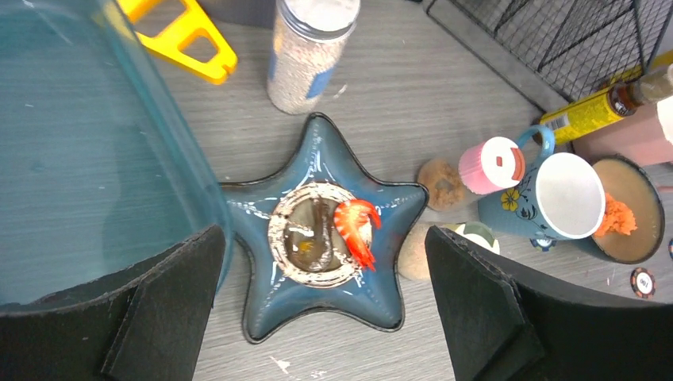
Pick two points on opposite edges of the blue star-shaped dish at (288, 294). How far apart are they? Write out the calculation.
Real size ≈ 18.9 cm
Edges: (317, 112), (334, 311)
Apparent size = √((334 − 317)² + (311 − 112)²) = 200 px
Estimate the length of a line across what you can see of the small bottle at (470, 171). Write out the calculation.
Real size ≈ 4.5 cm
Edges: (464, 152), (480, 197)
Apparent size = √((480 − 464)² + (197 − 152)²) = 48 px
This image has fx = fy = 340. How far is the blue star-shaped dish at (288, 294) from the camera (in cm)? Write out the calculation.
Distance from the camera = focal length × real size / apparent size = 340 × 18.9 / 200 = 32.1 cm
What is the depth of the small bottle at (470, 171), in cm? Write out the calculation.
Distance from the camera = focal length × real size / apparent size = 340 × 4.5 / 48 = 31.9 cm
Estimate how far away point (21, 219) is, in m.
0.292
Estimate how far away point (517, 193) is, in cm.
33.1
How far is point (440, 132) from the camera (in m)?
0.417
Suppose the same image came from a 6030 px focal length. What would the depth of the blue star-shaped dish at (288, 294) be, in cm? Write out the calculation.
Distance from the camera = focal length × real size / apparent size = 6030 × 18.9 / 200 = 569.8 cm
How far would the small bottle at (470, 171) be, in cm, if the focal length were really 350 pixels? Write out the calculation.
Distance from the camera = focal length × real size / apparent size = 350 × 4.5 / 48 = 32.8 cm
